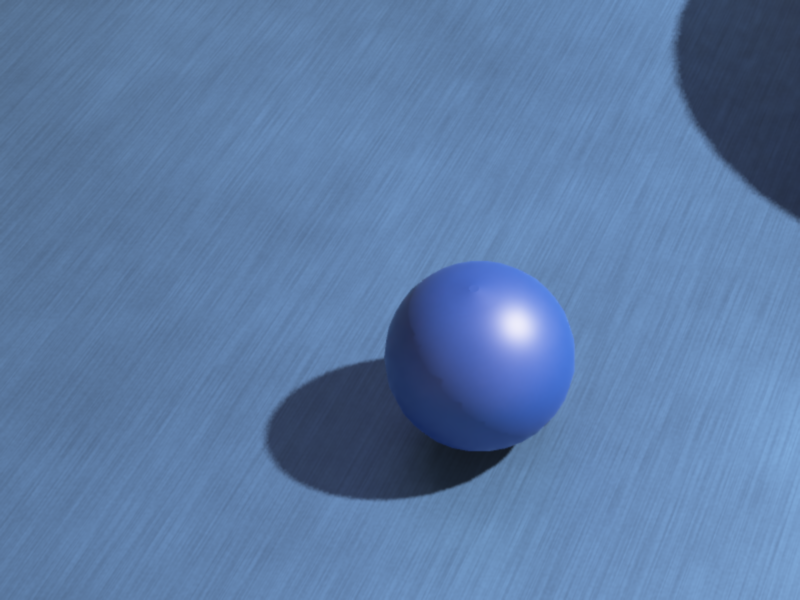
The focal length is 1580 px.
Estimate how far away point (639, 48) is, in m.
0.434
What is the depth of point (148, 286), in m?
0.385
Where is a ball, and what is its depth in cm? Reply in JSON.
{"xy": [479, 356], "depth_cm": 31.1}
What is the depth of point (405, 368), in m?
0.319
